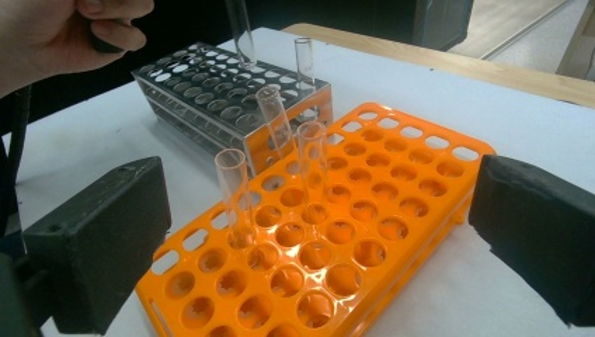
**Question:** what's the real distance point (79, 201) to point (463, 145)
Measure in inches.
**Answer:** 9 inches

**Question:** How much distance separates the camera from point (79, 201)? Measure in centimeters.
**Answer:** 6 centimeters

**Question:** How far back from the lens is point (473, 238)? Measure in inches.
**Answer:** 9 inches

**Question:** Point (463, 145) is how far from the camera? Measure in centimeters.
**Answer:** 23 centimeters

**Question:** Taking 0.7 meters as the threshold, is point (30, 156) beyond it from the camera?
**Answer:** no

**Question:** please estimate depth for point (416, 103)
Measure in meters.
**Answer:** 0.36 meters

